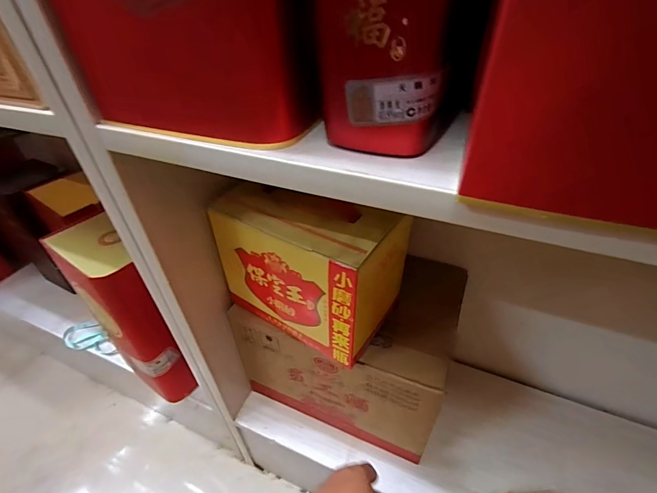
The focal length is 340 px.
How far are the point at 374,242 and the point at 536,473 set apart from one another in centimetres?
47.9

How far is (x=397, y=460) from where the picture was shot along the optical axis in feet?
1.686

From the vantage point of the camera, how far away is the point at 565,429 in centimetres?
54.9

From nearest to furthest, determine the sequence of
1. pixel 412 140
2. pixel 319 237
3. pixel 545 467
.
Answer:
pixel 412 140 → pixel 319 237 → pixel 545 467

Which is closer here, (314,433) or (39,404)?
(314,433)

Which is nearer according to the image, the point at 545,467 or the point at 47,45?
the point at 47,45

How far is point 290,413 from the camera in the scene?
0.584 meters

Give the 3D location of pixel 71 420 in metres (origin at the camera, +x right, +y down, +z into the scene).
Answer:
(-0.615, 0.417, 0.825)

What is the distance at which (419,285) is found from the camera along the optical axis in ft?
1.585

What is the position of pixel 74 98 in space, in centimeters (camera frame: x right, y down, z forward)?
(-17.9, -10.4, 24.3)

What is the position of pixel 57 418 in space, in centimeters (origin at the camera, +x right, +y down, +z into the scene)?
(-65.0, 41.4, 82.7)

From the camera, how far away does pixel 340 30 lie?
0.168m

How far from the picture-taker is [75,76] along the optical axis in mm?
231

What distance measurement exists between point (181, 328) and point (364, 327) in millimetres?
220

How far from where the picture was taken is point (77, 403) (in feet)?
2.769

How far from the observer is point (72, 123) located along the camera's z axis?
0.258 meters

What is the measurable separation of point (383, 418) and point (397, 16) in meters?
0.456

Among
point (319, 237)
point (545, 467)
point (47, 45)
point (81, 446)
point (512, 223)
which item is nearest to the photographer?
point (512, 223)

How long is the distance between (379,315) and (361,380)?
8.6 centimetres

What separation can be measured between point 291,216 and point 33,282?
888 mm

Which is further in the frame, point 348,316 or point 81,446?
point 81,446

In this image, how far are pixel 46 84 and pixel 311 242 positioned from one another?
228mm

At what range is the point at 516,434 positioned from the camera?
55.2cm
